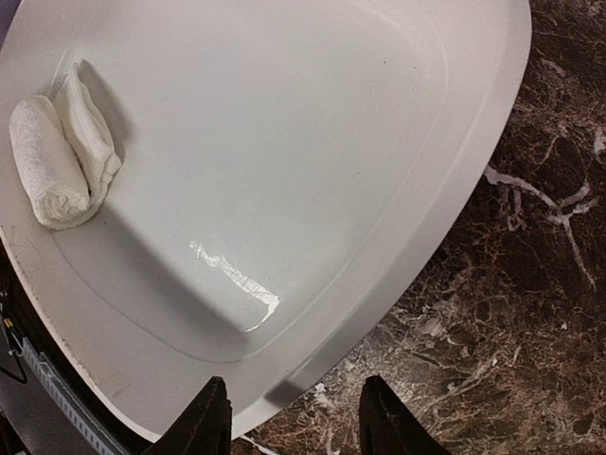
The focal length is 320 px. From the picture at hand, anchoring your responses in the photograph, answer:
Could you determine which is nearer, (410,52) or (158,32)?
(410,52)

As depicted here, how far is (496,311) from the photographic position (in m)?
0.142

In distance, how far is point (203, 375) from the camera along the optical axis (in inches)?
6.69

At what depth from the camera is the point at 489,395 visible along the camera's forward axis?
5.67 inches

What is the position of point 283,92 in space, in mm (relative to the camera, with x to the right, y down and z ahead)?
(-6, -77, 174)

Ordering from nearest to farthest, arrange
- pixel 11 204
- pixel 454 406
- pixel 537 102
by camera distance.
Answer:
1. pixel 537 102
2. pixel 454 406
3. pixel 11 204

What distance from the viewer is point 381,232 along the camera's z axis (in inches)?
6.24

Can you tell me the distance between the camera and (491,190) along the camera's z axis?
5.50 inches

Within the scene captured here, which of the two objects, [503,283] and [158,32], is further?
[158,32]

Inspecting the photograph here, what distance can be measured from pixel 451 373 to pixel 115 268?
229mm

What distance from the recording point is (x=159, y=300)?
206 mm

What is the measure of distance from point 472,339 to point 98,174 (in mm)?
267

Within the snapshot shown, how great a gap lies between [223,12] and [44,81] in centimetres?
20.6

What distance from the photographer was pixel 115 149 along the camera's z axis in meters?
0.226

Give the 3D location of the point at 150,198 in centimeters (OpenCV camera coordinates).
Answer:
(-10.2, -2.1, 21.4)

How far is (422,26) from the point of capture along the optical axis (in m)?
0.142

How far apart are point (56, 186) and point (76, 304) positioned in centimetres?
8.0
